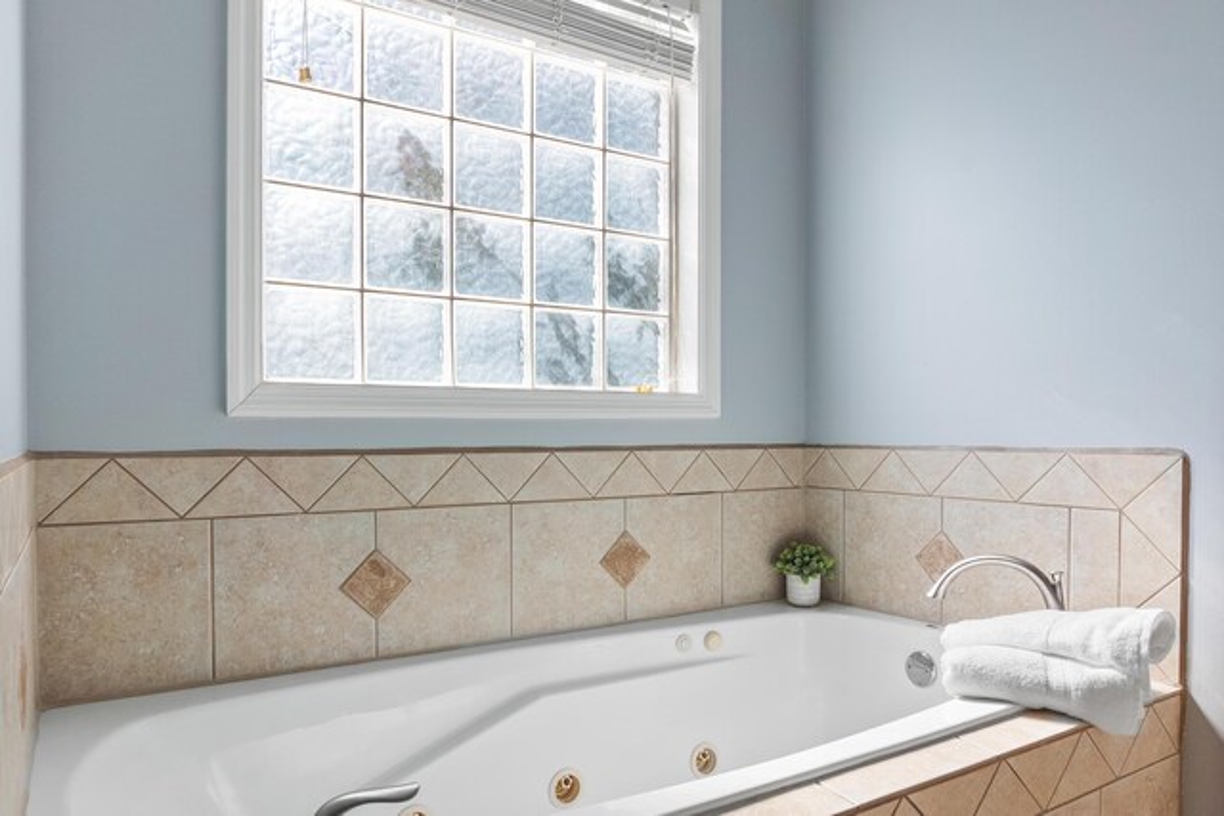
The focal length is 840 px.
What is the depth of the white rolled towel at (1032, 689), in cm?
166.2
